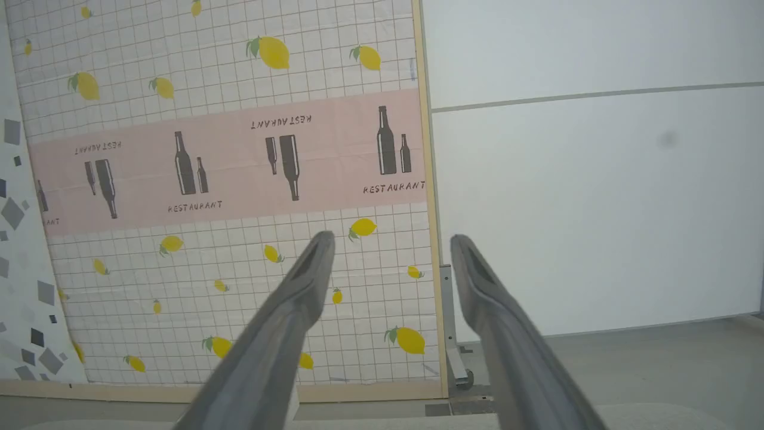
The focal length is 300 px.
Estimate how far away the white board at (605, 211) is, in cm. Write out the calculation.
Real size ≈ 76.6 cm
Edges: (597, 98), (614, 328)
Apparent size = √((614 - 597)² + (328 - 98)²) = 231 px
Depth = focal length · real size / apparent size = 300 · 76.6 / 231 = 99.5 cm
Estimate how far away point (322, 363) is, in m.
0.893
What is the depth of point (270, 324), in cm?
7.0
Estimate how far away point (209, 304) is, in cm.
89.8
